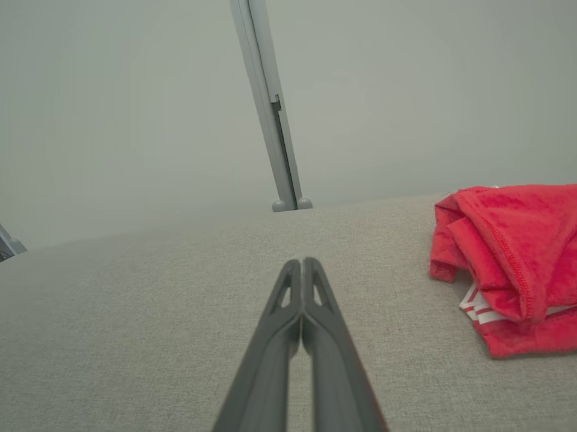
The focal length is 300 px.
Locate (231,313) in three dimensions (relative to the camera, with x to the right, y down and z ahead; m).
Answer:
(-0.058, 0.098, 0.292)

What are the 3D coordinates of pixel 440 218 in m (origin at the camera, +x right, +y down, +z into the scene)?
(0.160, 0.003, 0.309)

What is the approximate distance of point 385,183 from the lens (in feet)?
2.534

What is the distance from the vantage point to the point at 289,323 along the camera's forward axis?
75 mm

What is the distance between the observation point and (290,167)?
795mm

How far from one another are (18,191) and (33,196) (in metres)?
0.052

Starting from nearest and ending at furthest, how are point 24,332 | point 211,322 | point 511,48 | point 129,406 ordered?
point 129,406, point 211,322, point 24,332, point 511,48

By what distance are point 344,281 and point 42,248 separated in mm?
629

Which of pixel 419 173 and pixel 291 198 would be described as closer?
pixel 419 173

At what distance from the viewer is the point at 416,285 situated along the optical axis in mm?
279

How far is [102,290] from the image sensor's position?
37.9cm

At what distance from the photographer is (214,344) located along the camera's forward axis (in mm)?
262

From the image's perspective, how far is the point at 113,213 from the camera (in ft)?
3.101

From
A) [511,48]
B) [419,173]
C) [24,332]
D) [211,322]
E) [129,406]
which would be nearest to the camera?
[129,406]

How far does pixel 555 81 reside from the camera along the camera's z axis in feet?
1.985

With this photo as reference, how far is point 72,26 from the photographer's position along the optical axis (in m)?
0.694

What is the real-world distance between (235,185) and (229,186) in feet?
0.059

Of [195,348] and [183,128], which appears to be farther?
[183,128]

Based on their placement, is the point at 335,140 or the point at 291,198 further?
the point at 291,198

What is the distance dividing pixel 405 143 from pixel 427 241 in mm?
446

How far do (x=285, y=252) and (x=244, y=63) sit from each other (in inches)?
20.04

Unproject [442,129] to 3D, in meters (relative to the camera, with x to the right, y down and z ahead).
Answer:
(0.353, -0.200, 0.687)

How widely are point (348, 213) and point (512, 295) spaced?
0.841ft
